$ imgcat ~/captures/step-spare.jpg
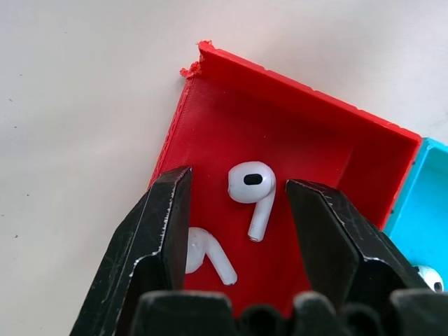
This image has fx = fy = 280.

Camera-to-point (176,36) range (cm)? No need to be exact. About 11 cm.
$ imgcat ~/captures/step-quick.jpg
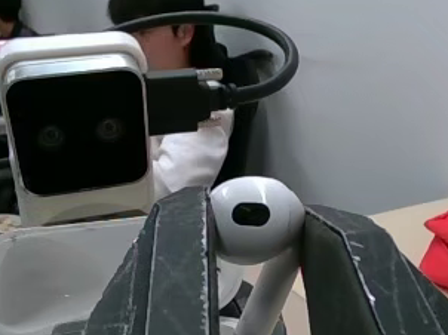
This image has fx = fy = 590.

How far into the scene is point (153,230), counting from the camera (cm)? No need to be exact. About 8 cm.
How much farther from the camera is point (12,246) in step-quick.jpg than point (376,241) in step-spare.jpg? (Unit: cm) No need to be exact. 9 cm.
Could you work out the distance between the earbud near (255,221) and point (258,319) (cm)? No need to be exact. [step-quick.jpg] About 3 cm.
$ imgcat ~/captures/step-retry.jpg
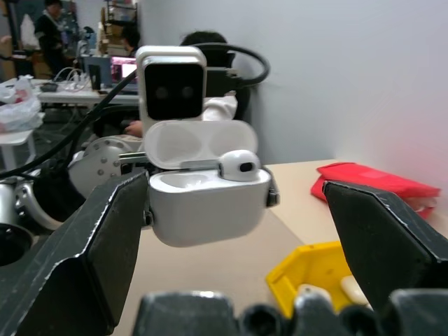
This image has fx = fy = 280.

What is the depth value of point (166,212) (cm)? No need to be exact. About 12 cm.
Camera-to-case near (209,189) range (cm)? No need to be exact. About 12 cm.
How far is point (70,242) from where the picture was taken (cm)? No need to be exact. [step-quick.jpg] About 16 cm.
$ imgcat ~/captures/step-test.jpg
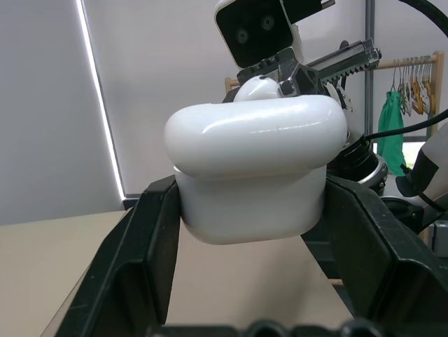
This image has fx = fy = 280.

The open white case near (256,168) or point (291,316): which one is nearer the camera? The open white case near (256,168).
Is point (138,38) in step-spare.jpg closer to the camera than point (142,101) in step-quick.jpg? Yes.
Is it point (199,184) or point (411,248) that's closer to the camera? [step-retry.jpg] Point (411,248).
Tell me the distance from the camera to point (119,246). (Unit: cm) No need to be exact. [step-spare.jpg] About 6 cm.
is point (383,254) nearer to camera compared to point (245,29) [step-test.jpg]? Yes.
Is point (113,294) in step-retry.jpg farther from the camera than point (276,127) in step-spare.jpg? No.
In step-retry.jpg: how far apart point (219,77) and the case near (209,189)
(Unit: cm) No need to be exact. About 12 cm.
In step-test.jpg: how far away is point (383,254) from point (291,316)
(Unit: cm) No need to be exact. About 28 cm.
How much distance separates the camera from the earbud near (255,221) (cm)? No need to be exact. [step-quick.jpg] About 10 cm.
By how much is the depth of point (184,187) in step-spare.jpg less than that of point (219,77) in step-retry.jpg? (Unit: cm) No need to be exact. 13 cm.
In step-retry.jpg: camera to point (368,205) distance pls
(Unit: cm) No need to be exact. About 8 cm.
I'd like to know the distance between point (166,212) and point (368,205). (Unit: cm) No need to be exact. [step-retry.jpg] About 8 cm.
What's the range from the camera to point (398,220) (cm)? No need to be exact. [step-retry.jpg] About 7 cm.
